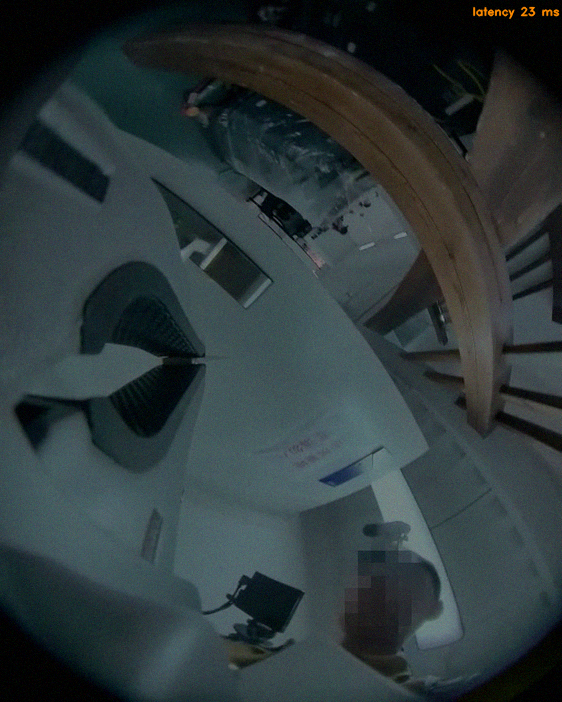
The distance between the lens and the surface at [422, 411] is 106.4 centimeters.
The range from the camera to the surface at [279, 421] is 40.0 centimeters.
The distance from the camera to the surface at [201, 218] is 21.6 centimeters.
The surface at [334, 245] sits 259.1 centimeters from the camera.
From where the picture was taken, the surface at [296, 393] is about 36.5 centimeters away.
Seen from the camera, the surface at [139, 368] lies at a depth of 32.8 centimeters.
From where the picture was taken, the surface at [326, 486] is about 56.3 centimeters away.
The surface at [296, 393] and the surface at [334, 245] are 314.4 centimeters apart.
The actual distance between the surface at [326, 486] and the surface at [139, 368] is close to 77.3 centimeters.
